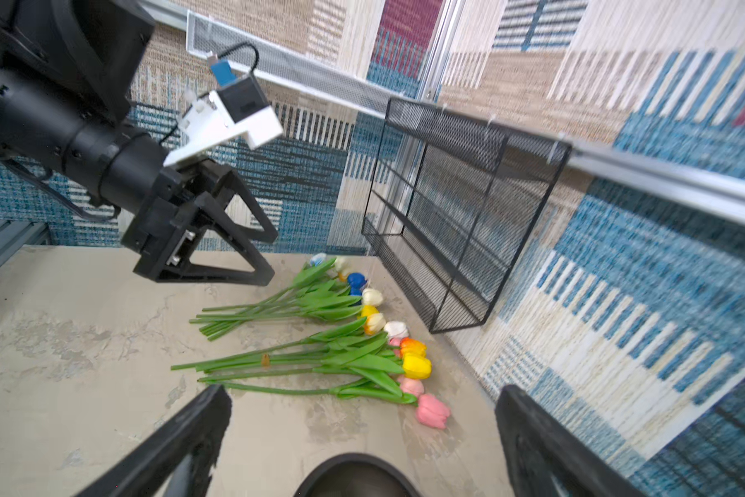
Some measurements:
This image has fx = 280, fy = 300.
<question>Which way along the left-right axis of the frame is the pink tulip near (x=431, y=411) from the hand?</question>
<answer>Right</answer>
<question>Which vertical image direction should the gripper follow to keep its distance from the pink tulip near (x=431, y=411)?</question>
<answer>Up</answer>
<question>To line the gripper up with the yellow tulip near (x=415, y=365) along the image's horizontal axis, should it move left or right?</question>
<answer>Right</answer>
